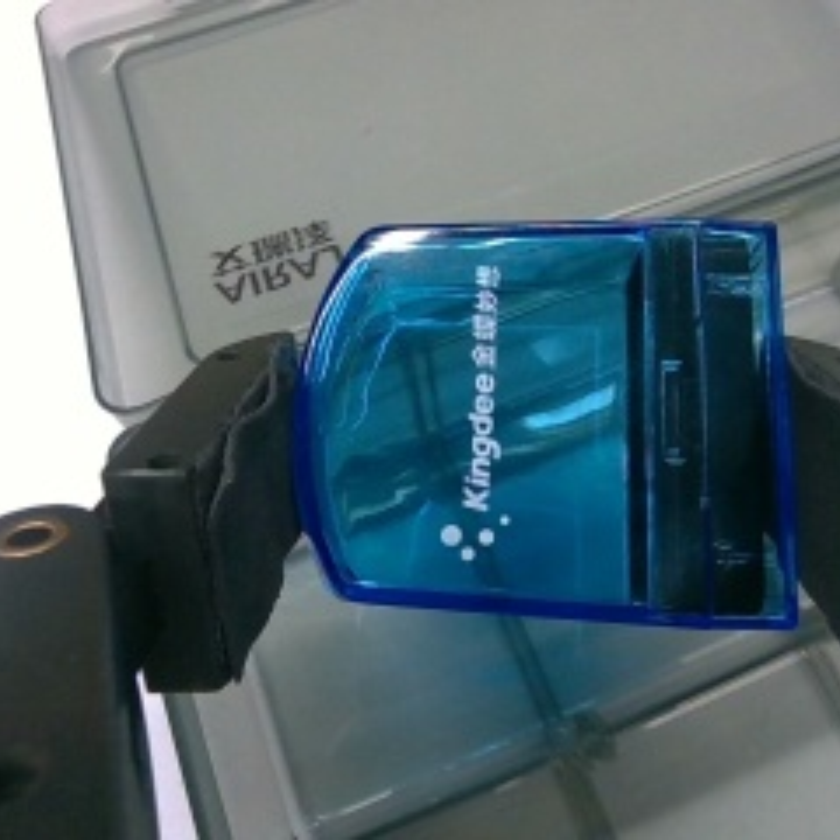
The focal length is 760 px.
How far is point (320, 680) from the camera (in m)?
0.137
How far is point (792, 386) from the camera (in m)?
0.094
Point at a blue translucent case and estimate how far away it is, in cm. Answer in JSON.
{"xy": [544, 411], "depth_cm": 9.7}
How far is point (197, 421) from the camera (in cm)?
8.4
